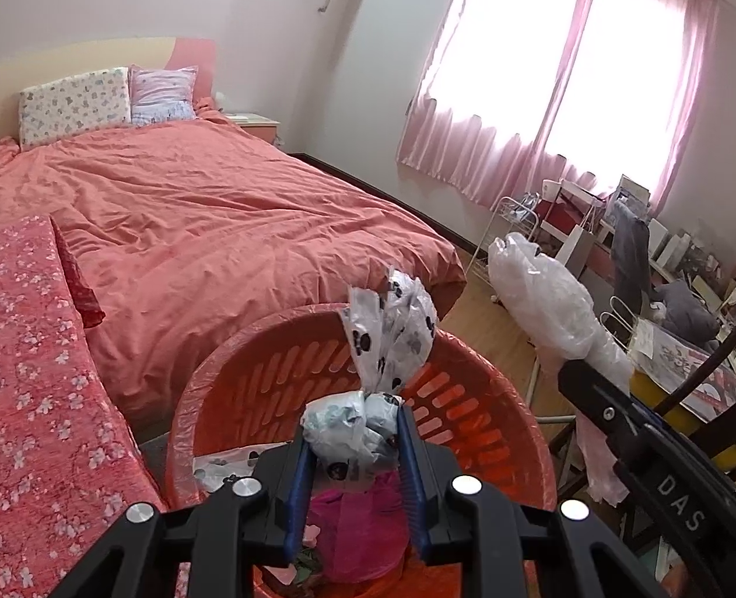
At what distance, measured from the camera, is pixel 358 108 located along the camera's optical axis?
2.665 m

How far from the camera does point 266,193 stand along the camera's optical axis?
1.117 m

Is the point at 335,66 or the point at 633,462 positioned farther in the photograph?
the point at 335,66

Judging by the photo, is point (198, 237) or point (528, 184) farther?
point (528, 184)

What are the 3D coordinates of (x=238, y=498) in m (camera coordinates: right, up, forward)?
(-0.028, -0.043, 0.065)

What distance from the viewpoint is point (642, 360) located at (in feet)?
2.230

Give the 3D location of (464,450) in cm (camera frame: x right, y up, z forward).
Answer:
(9.7, -14.8, 32.6)

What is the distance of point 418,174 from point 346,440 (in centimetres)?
265.8

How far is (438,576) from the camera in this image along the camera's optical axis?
260mm

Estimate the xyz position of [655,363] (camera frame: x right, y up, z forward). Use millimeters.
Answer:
(711, -140, 665)

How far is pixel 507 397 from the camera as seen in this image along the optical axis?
293 millimetres

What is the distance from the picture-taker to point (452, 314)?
1772 mm

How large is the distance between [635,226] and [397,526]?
1.095m

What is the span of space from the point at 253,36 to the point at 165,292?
248.6 cm

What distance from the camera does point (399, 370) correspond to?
13.8 centimetres

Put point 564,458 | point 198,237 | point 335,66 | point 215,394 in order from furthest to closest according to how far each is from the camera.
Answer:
point 335,66 > point 564,458 > point 198,237 > point 215,394

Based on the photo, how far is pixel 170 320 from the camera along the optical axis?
55.7cm

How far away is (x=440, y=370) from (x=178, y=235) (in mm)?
733

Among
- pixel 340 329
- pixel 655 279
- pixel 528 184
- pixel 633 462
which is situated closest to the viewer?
pixel 633 462

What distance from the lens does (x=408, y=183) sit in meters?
2.625

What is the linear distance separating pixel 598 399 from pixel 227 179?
130.1cm

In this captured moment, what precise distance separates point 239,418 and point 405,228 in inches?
39.17

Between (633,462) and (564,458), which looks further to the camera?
(564,458)
